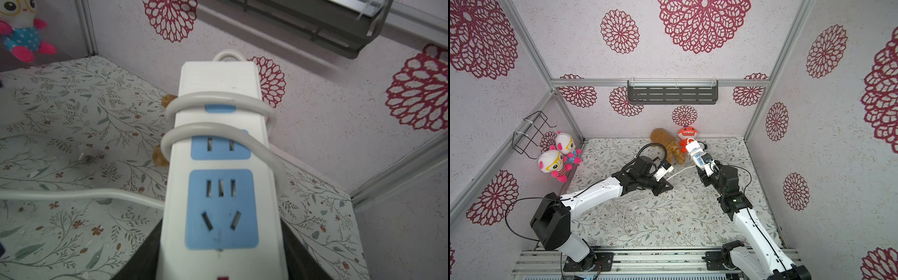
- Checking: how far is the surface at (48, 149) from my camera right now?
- 35.4 cm.
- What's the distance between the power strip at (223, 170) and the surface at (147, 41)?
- 68.3 cm.
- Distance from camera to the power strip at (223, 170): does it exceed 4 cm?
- Yes.
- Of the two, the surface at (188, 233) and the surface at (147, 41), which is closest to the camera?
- The surface at (188, 233).
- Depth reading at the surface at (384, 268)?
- 38.9 cm.
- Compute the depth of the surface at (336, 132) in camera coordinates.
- 48.1 cm.
